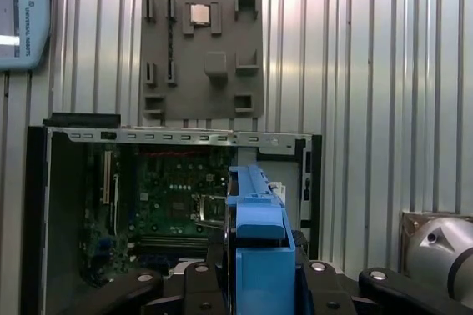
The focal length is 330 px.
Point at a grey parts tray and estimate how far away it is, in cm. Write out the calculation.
Position in the image: (202, 39)
Opposite edges: (142, 56), (261, 54)
Size in the image = sqrt((261 - 142)**2 + (56 - 54)**2) = 119 px
Actual size ~ 20.5 cm
Distance = focal length * actual size / size in the image = 330 * 20.5 / 119 = 56.8 cm
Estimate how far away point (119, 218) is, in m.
0.487
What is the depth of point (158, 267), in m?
0.536
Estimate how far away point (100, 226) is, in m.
0.551
